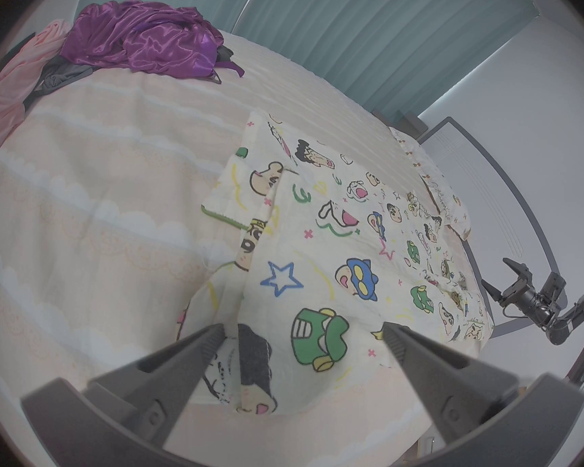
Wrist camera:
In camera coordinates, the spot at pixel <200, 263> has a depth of 0.10 m.
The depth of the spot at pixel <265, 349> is 0.08 m.
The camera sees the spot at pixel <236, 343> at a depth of 0.08 m.
